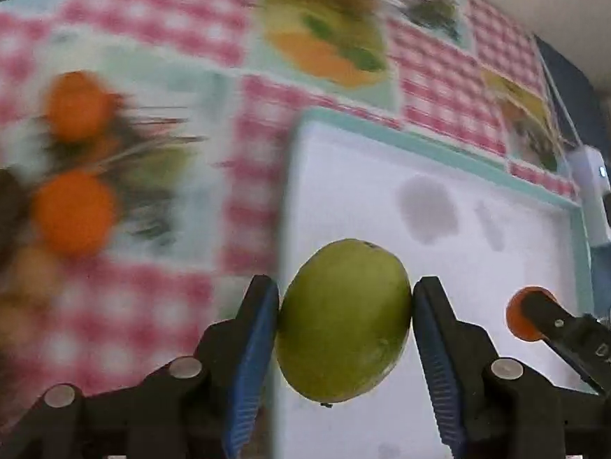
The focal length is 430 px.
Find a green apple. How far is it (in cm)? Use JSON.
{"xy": [344, 322], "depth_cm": 10.8}
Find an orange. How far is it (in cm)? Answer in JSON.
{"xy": [517, 318], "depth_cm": 24.3}
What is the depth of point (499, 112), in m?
0.398
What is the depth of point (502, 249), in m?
0.327
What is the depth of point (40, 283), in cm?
14.5
